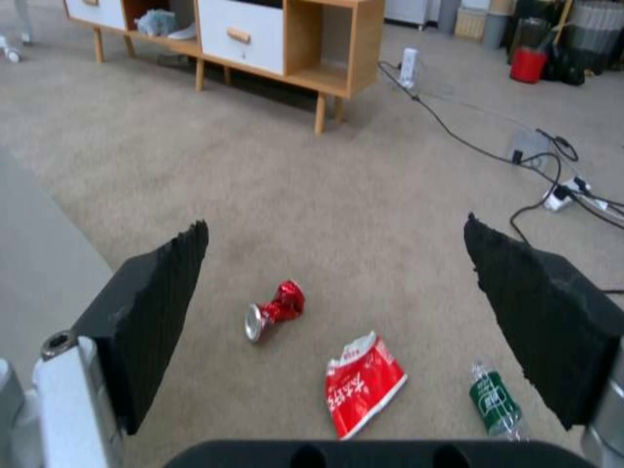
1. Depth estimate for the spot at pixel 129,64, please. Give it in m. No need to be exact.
1.88 m.
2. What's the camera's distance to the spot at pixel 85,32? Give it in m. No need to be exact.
2.32 m.
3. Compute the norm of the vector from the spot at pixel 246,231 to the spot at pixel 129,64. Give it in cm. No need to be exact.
157 cm.
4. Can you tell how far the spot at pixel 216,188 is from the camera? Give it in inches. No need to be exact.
39 in.
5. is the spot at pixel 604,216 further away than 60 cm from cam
Yes.
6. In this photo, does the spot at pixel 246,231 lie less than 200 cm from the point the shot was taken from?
Yes.
